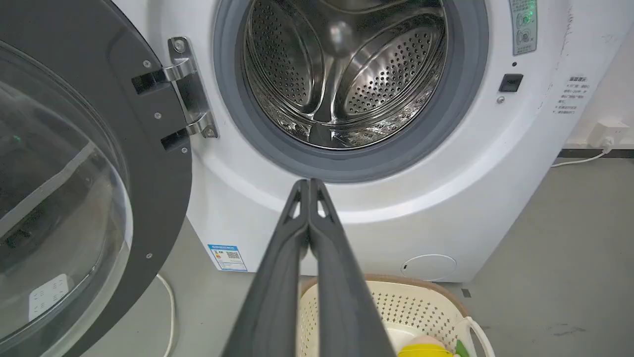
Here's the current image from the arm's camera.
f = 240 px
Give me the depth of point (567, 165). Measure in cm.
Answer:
85.0
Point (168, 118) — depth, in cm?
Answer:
29.5
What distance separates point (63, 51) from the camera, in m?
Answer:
0.200
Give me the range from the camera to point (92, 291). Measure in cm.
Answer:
23.8
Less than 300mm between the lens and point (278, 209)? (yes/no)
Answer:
No.
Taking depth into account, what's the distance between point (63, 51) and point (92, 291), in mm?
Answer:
232
